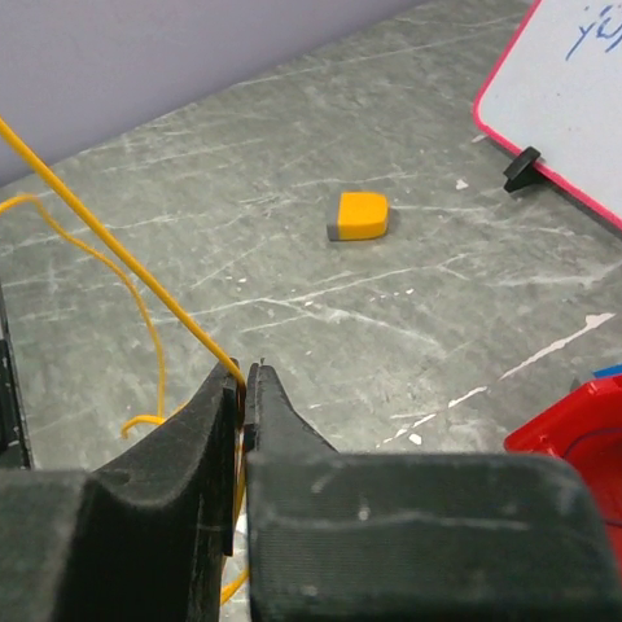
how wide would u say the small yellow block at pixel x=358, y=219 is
4.9 cm
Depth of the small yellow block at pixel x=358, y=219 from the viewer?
48.9 cm
